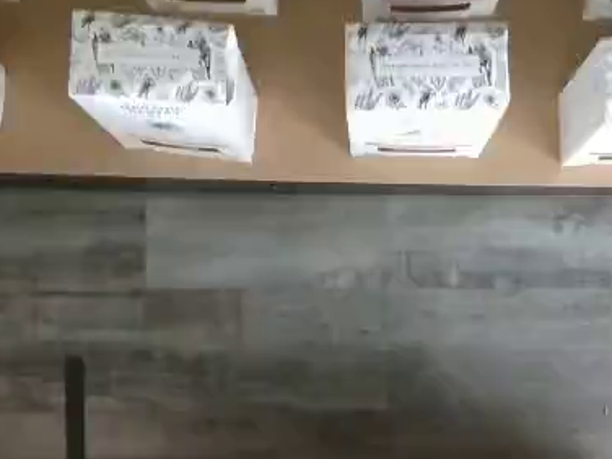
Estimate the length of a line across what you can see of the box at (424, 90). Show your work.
Actual span ≈ 12.0 cm
Endpoints: (347, 90), (508, 90)
Span in pixels = 508 − 347 = 161 px
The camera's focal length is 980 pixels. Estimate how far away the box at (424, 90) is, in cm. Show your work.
Distance from the camera = focal length × actual span / span in pixels = 980 × 12.0 / 161 = 73.0 cm
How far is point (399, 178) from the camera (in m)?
0.92
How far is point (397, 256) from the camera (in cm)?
98.4
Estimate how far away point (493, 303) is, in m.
0.98
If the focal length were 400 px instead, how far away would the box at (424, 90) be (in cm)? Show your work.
Distance from the camera = focal length × actual span / span in pixels = 400 × 12.0 / 161 = 29.8 cm
